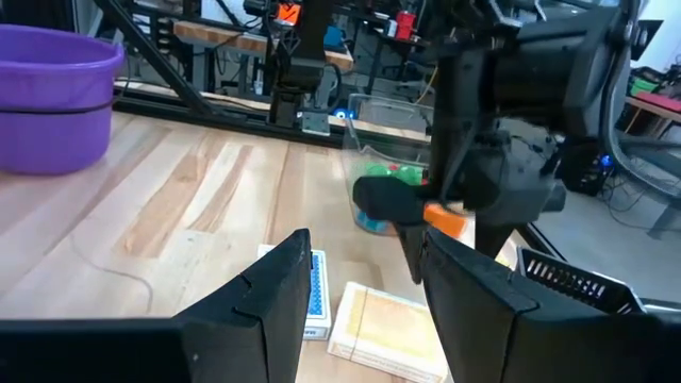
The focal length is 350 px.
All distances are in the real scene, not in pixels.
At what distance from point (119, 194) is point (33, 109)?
0.369 feet

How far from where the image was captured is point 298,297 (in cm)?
8.5

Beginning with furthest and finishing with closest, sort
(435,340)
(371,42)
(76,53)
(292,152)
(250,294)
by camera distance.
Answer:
(371,42) > (292,152) > (76,53) > (435,340) > (250,294)

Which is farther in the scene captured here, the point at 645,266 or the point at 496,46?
the point at 645,266

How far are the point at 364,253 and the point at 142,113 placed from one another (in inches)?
18.01

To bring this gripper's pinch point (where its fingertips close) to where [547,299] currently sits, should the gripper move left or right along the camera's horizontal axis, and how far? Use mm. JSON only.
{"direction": "right", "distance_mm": 28}

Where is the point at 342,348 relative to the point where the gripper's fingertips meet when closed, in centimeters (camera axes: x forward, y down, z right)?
(16.1, 10.8, -0.8)

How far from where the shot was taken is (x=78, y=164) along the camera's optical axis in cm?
39.4

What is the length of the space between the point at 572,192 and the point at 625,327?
355.3 centimetres

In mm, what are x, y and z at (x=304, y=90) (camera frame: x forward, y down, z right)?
(593, -166, -58)

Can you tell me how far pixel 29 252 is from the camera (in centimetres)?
29.6

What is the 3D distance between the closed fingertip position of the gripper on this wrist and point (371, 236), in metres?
0.317

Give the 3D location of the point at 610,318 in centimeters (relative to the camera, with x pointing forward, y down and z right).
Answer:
(4.1, 1.6, 3.2)

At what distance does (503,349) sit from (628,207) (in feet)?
12.124

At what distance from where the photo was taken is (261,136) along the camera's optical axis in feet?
1.998

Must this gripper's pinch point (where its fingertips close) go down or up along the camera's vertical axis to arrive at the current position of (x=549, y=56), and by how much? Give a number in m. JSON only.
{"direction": "up", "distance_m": 0.103}

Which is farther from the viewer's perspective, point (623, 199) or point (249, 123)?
point (623, 199)

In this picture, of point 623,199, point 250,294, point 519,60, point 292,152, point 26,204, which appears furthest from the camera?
point 623,199

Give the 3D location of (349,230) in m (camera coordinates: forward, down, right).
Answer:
(0.423, 0.052, 0.013)

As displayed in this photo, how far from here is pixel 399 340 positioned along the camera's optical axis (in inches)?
10.84

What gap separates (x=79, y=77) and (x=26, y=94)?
46 mm

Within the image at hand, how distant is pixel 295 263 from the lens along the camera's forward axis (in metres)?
0.080

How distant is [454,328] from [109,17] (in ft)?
2.060

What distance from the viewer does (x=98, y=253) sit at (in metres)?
0.311

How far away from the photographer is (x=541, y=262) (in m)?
0.356

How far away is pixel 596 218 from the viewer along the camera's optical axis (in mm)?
2597

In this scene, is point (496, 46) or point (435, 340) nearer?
point (496, 46)
